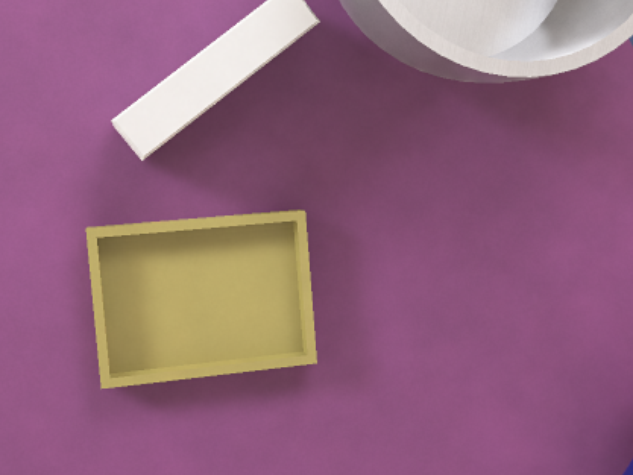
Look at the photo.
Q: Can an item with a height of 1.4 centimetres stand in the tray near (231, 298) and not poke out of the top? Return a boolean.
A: False
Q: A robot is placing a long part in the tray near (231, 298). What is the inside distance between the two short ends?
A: 6.6 centimetres.
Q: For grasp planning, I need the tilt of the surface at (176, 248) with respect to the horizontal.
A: 0 degrees.
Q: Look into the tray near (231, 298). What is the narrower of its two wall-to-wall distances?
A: 4.7 centimetres.
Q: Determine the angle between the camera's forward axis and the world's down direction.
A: 11 degrees.
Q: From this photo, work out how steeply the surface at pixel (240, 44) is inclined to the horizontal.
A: 0 degrees.
